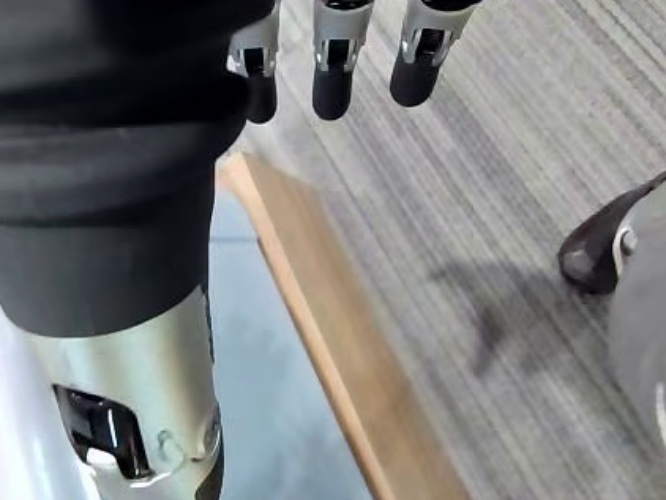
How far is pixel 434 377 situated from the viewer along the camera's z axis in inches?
24.25

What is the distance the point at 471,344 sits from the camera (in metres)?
0.605

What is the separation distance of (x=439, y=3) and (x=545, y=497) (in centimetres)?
58.5

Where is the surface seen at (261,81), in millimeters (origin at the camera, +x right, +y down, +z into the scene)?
(-22, -53, 145)

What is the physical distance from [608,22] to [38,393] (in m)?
0.660

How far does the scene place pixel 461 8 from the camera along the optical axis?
12.9 centimetres

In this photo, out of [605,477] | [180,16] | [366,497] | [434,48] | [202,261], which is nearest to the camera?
[180,16]

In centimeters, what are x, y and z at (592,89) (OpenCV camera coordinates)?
(28.5, -18.1, 58.1)

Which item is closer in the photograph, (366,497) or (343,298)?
(366,497)

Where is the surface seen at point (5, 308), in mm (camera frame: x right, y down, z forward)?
(-38, 7, 51)

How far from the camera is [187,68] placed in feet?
0.153

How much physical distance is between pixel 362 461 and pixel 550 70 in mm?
479

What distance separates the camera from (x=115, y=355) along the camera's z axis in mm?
55

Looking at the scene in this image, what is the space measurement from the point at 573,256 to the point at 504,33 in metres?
0.282

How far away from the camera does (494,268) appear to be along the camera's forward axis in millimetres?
602

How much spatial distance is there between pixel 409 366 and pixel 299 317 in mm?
214

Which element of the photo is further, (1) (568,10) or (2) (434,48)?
(1) (568,10)

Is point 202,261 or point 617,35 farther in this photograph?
point 617,35

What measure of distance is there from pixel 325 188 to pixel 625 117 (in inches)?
13.64

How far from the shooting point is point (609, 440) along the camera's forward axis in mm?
555

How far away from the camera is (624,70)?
1.875 feet

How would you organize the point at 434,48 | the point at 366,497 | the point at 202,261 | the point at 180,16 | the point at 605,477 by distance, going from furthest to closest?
the point at 605,477
the point at 366,497
the point at 434,48
the point at 202,261
the point at 180,16

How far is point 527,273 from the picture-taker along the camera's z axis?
59.0 centimetres
